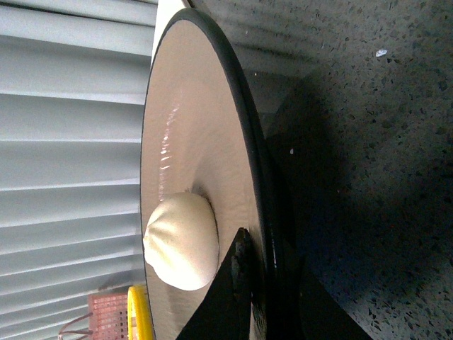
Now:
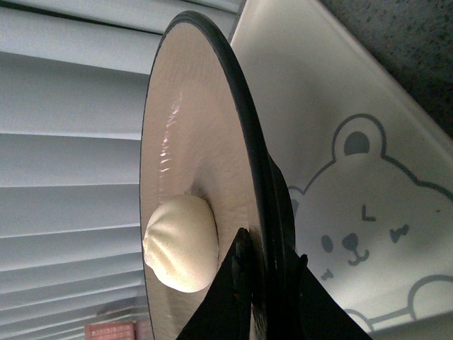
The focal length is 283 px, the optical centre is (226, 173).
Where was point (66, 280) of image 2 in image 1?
[68, 242]
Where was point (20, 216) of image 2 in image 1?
[29, 172]
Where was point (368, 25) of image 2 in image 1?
out of view
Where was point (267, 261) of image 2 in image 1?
on the gripper
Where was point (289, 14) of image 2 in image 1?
out of view
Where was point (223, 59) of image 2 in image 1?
on the gripper
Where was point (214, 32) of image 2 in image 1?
on the gripper
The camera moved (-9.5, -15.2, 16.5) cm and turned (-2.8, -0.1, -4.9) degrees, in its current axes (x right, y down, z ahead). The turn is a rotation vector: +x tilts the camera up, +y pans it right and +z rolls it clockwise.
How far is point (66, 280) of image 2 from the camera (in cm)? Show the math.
Match in image 1: (68, 242)
Lens distortion: small
With the camera's turn undone = (68, 242) rotated by (2.8, 0.1, 4.9) degrees = (65, 214)
Parallax in y = 214 − 280 = -66 px
Pixels from centre = 214 − 173 = 41 px
Depth = (focal length × move down − pixels from centre × move ahead) ÷ parallax = (283 × (-15.2) − 41 × 16.5) ÷ (-66) = (-4301.6 − 676.5) ÷ (-66) = -4978.1 ÷ (-66) = 75.4 cm
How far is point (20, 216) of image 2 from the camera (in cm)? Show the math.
Match in image 1: (29, 172)
Lens distortion: small
With the camera's turn undone = (29, 172) rotated by (2.8, 0.1, 4.9) degrees = (31, 141)
Parallax in y = 141 − 216 = -75 px
Pixels from centre = 141 − 173 = -32 px
Depth = (focal length × move down − pixels from centre × move ahead) ÷ parallax = (283 × (-15.2) − (-32) × 16.5) ÷ (-75) = (-4301.6 − (-528)) ÷ (-75) = -3773.6 ÷ (-75) = 50.3 cm
